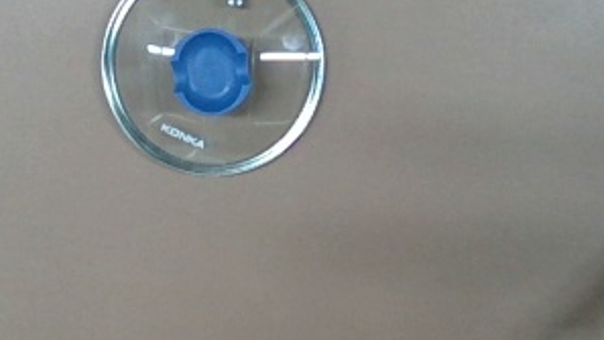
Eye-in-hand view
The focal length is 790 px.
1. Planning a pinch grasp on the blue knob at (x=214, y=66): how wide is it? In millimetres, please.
56 mm
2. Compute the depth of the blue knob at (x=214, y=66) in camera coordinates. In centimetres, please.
56.6 cm
